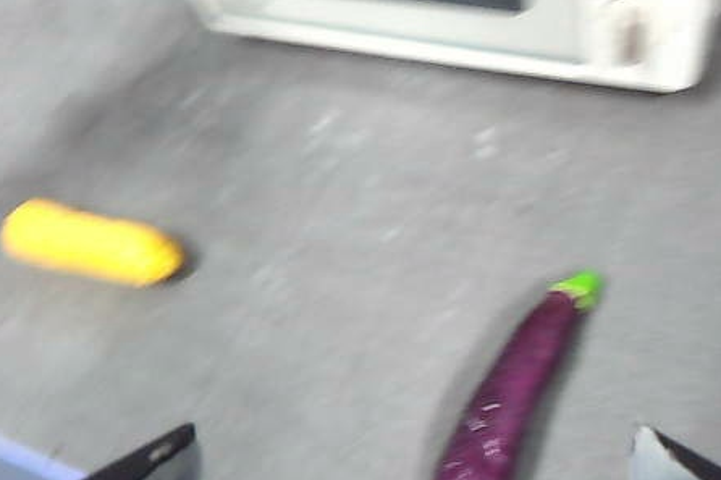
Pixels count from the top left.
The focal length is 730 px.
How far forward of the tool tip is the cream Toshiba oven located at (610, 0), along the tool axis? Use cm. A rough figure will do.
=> 32 cm
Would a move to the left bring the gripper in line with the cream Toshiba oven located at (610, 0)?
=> nope
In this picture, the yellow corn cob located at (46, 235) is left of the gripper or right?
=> left
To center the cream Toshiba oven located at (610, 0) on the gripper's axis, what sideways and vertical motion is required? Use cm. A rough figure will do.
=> 11 cm to the right; 8 cm up
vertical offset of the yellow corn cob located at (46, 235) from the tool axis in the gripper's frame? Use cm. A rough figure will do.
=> 6 cm down
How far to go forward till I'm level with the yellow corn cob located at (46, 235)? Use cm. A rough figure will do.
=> 36 cm
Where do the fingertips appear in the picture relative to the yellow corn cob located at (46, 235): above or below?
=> below
